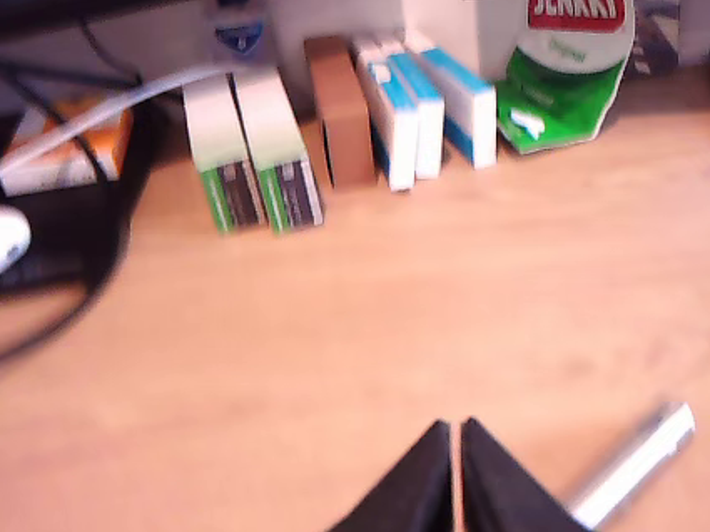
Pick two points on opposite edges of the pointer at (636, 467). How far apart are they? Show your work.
True size: about 1.6 cm
Opposite edges: (618, 449), (649, 479)
Size in the image = sqrt((649 - 618)^2 + (479 - 449)^2) = 43 px
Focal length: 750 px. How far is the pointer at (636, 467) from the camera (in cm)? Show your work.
Distance = focal length * true size / size in the image = 750 * 1.6 / 43 = 27.9 cm
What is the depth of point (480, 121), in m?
0.482
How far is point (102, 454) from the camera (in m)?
0.326
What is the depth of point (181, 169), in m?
0.535
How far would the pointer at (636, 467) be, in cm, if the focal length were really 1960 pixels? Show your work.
Distance = focal length * true size / size in the image = 1960 * 1.6 / 43 = 72.9 cm
